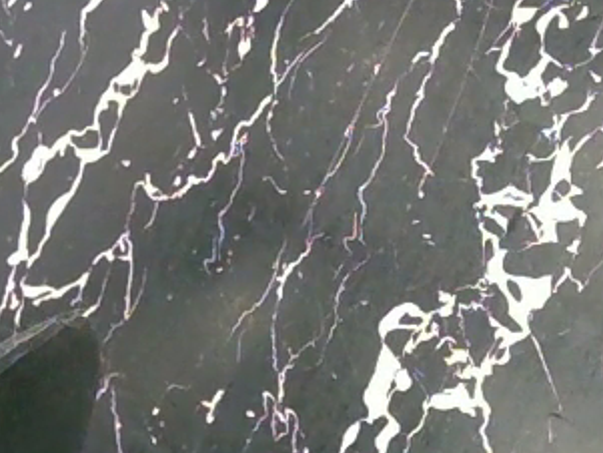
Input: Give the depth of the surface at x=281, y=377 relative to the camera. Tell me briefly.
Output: Depth: 381mm.
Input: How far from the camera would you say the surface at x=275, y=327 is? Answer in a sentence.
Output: That's 385mm.
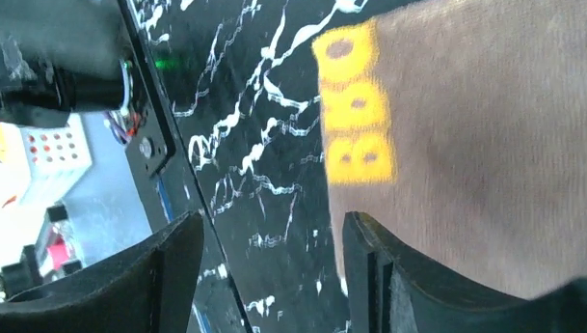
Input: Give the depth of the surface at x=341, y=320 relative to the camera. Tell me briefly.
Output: Depth: 248mm.
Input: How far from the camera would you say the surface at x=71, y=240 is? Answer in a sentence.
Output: That's 771mm.
